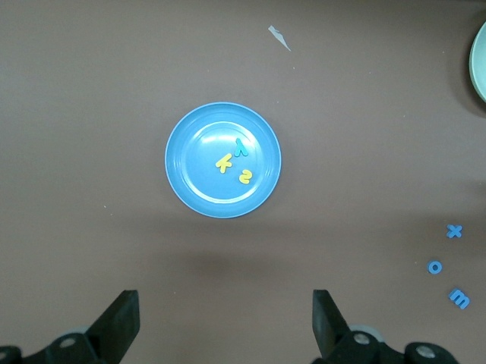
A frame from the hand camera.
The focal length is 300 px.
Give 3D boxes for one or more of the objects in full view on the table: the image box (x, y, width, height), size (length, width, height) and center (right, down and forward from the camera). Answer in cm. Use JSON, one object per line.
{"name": "blue plate", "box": [165, 102, 116, 116], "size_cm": [19.5, 19.4, 1.9], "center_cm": [-3.3, -3.7, 51.9]}

